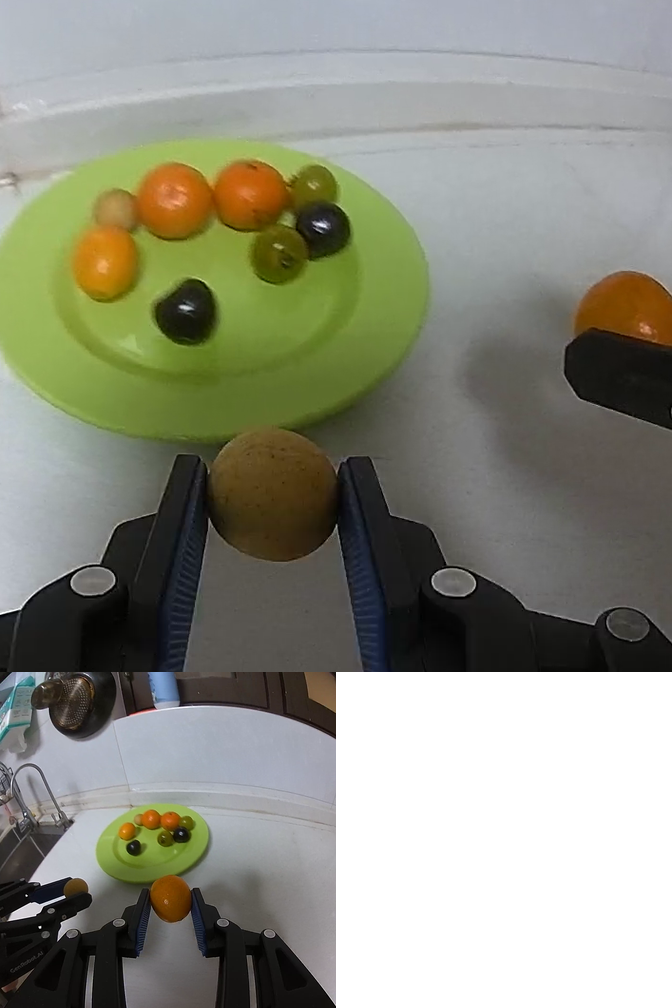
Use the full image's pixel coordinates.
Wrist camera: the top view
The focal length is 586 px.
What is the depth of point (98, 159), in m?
0.369
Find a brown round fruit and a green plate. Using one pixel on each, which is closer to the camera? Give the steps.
Brown round fruit: pixel (272, 496), depth ≈ 10.3 cm
Green plate: pixel (375, 365), depth ≈ 24.1 cm
Compare the depths: 10.3 < 24.1
Closer to the camera: brown round fruit
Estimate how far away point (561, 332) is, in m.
0.286
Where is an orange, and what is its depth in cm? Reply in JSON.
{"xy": [633, 306], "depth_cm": 13.2}
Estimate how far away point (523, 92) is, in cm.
43.1
